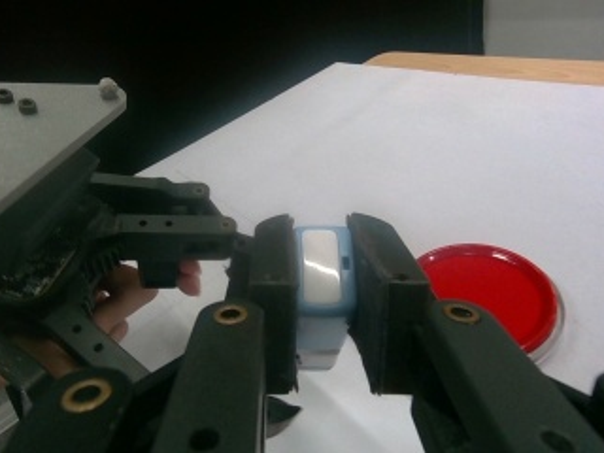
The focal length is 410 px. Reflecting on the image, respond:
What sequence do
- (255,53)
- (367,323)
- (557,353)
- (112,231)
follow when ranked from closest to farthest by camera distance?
(367,323) → (112,231) → (557,353) → (255,53)

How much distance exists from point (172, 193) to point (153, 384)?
0.119 m

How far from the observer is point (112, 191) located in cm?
16.8

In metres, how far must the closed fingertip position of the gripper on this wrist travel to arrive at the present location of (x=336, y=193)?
0.234

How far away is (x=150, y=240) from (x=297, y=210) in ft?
0.615

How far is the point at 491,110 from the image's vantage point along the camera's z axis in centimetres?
37.9

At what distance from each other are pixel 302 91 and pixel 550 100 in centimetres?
28.8

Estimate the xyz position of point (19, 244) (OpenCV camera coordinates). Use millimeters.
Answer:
(-94, 6, 132)

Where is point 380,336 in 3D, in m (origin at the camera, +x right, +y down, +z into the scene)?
(0.014, 0.020, 0.076)

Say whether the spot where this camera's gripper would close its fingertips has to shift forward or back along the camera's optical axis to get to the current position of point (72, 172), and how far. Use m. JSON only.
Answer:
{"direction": "forward", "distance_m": 0.035}

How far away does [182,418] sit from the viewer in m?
0.049

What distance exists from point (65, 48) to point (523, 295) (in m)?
0.703

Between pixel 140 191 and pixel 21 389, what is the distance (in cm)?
8.4

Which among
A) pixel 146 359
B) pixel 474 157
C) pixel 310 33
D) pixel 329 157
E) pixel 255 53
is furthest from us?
pixel 310 33

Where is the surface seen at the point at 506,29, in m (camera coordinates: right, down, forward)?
(0.761, -0.736, 1.551)

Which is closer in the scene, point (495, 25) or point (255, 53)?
point (255, 53)

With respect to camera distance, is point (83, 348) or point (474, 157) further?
point (474, 157)

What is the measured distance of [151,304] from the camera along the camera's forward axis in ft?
0.964

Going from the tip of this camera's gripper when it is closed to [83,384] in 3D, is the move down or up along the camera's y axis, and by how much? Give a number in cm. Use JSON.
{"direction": "down", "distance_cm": 1.6}

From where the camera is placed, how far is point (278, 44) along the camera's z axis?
0.876m

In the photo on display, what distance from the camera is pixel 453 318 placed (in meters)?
0.070

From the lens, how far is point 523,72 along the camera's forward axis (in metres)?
0.459

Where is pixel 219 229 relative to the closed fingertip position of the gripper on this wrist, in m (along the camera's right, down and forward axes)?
(-0.037, -0.005, 0.053)

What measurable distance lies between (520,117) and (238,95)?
1.988 ft

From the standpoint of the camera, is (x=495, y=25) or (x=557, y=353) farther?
(x=495, y=25)

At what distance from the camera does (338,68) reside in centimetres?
57.4

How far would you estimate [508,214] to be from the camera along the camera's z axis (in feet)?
0.892
